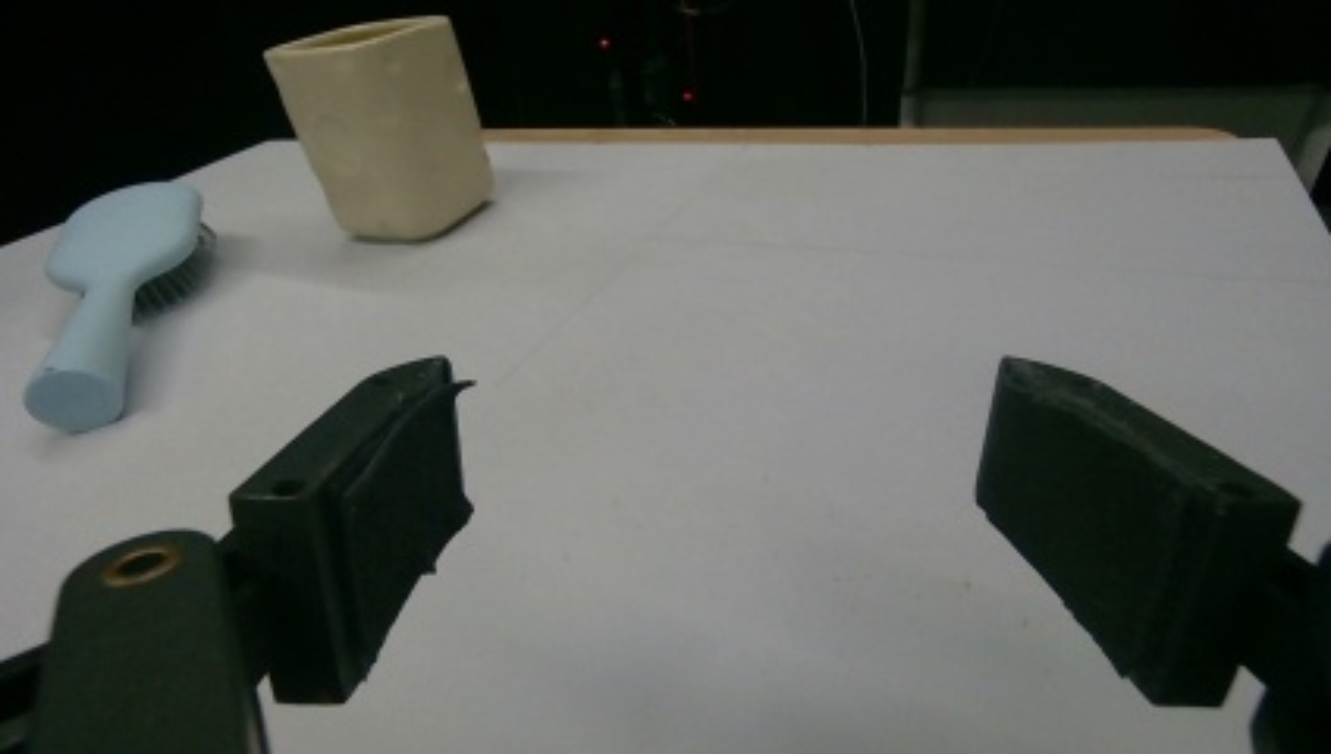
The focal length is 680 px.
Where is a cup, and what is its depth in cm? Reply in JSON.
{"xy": [371, 76], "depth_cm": 34.1}
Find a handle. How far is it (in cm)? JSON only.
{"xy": [76, 384], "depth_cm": 26.8}
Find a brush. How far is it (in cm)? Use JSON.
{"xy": [130, 249], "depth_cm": 35.3}
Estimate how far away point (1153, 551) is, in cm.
7.2
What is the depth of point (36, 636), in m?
0.19
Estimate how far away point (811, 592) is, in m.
0.17
